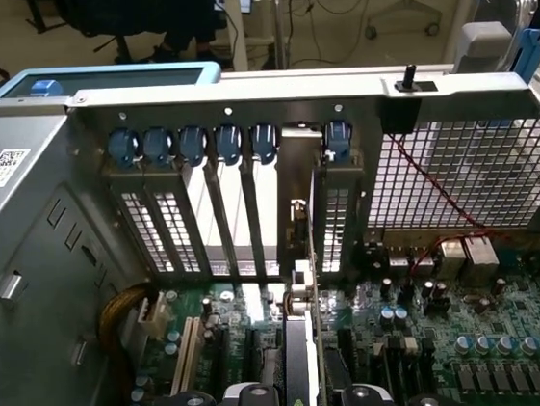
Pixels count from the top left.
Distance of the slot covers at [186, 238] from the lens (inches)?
10.1 in

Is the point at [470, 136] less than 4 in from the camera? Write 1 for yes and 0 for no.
0

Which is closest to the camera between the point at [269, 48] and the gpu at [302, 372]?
The gpu at [302, 372]

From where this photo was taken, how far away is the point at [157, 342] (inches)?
10.2 in

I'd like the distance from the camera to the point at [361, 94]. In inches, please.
7.2 in

